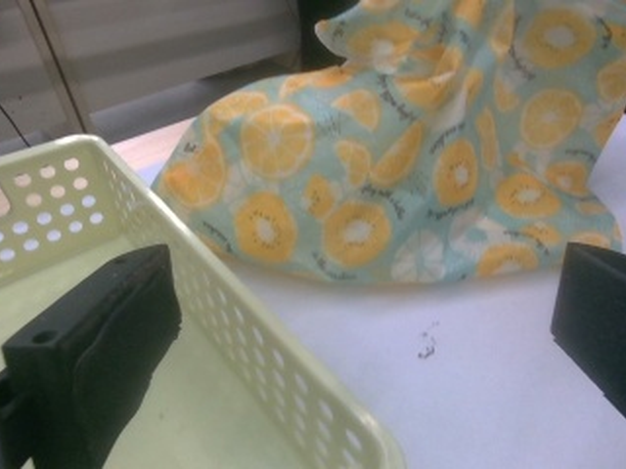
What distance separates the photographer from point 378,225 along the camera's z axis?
0.883 ft

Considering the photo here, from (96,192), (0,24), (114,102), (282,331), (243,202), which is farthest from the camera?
(114,102)

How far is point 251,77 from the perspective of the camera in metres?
1.974

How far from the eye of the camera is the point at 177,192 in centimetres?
28.3

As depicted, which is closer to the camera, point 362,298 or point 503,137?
point 362,298

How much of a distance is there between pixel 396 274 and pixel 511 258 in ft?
0.275

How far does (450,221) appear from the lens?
0.944ft

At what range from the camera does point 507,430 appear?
0.215 meters

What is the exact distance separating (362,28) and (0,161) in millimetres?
245

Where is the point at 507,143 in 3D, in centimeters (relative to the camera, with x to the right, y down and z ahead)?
(15.3, -7.1, 32.8)

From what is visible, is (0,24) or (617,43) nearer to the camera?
(617,43)

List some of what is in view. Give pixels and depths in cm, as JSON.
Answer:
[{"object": "bag", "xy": [417, 167], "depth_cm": 26.9}]

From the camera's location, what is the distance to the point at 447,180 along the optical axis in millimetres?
275

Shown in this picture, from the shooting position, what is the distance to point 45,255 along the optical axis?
303mm

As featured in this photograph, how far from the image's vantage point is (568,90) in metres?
0.314

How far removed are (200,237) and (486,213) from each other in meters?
0.205

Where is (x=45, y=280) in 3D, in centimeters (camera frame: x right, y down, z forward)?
(-18.6, 3.2, 29.9)

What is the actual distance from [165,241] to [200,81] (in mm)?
2027
